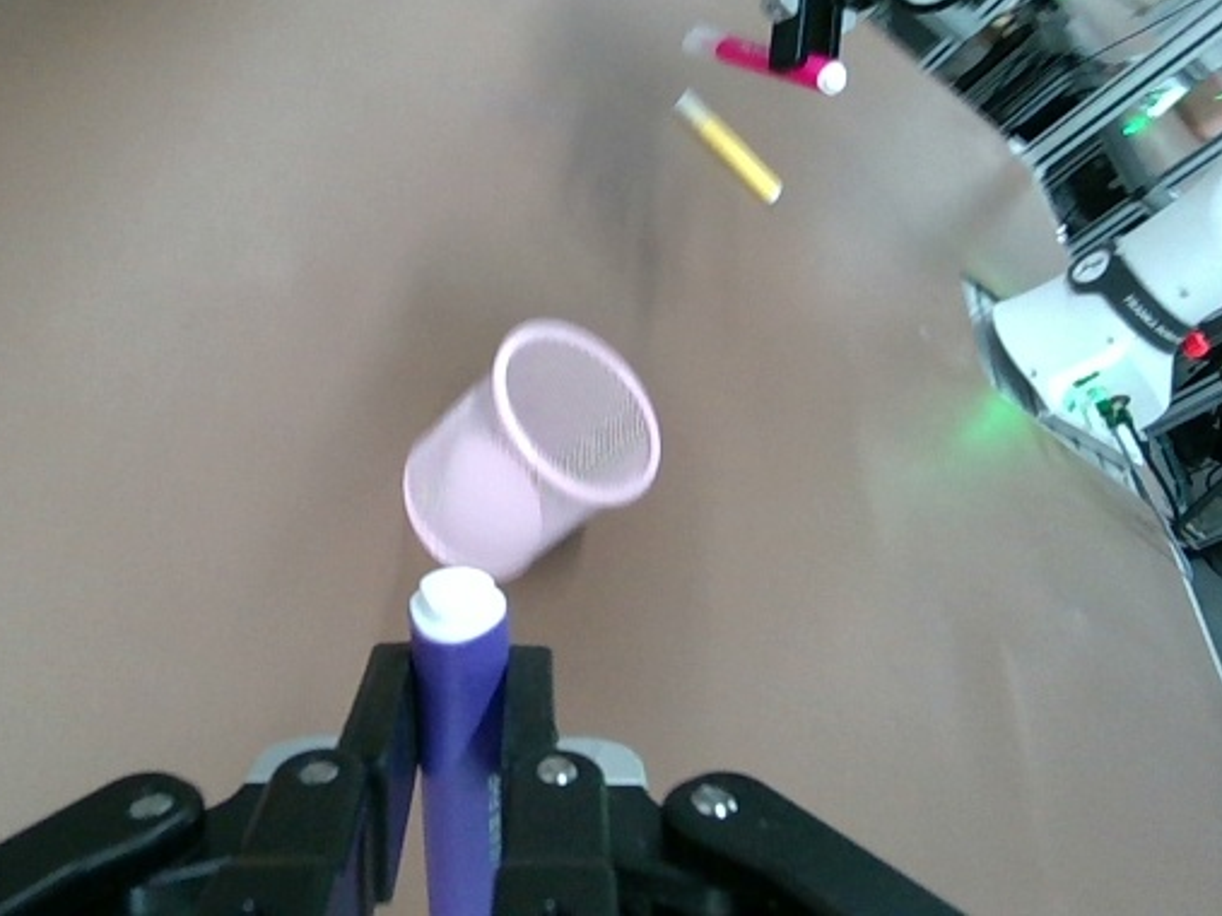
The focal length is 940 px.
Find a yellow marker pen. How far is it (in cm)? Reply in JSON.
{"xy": [719, 138], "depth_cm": 89.8}
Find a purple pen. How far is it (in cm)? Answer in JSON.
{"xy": [456, 608], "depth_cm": 14.5}
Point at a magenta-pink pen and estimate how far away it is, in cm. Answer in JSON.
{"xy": [823, 73], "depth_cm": 50.4}
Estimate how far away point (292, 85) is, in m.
0.609
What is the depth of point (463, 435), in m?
0.423
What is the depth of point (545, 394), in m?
0.453
